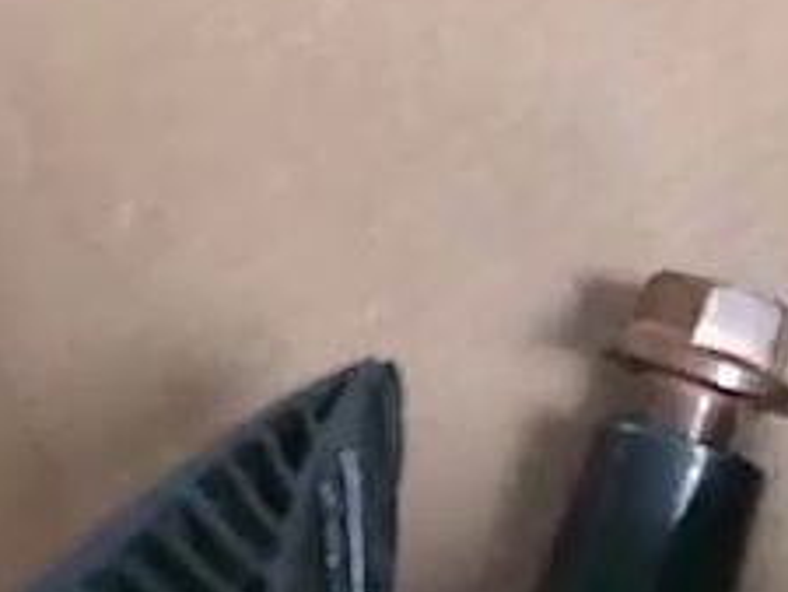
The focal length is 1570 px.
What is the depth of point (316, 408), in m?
0.12
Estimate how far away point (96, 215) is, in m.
0.19
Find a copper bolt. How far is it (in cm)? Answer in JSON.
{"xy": [709, 345], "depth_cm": 14.9}
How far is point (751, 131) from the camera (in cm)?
17.3
